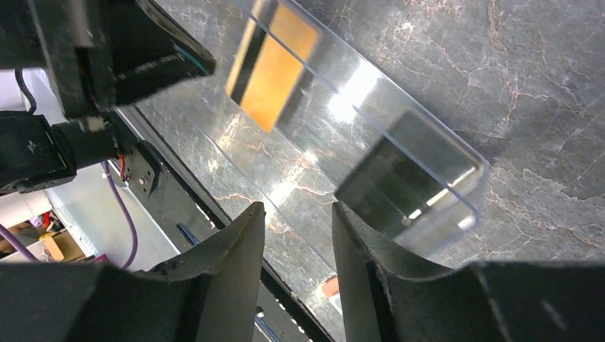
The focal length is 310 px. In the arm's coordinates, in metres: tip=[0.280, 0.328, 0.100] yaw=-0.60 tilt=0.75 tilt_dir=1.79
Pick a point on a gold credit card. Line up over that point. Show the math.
Gold credit card: pixel (265, 74)
Going straight down, the gripper lands at: (371, 154)
Offset right in the picture: about -0.094 m
Offset up in the picture: about 0.051 m
Picture right, in the arm's axes = (cos(yaw), sin(yaw)) = (cos(-0.60), sin(-0.60)) = (0.825, -0.565)
Picture up, in the arm's axes = (-sin(yaw), cos(yaw)) = (0.565, 0.825)
Move = offset right * picture right + offset up * picture up = -0.094 * (0.825, -0.565) + 0.051 * (0.565, 0.825) = (-0.049, 0.095) m
New position = tip + move = (0.280, 0.328) + (-0.049, 0.095) = (0.231, 0.423) m
Length of the move = sqrt((-0.049)^2 + 0.095^2) = 0.107 m
Already lined up (within 0.02 m)? 0.107 >= 0.02, so no
